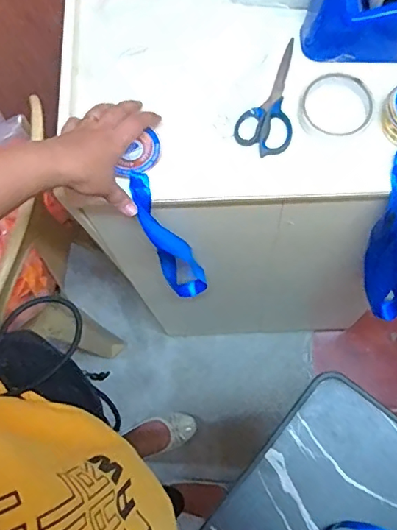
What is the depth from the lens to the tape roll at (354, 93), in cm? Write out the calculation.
Edges: (298, 105), (373, 105)
Real size parallel to the image plane ≈ 8.9 cm
Size in pixels = 373 − 298 = 75 px
Focal length ≈ 500 px
Distance = focal length × real size / size in pixels = 500 × 8.9 / 75 = 59.3 cm
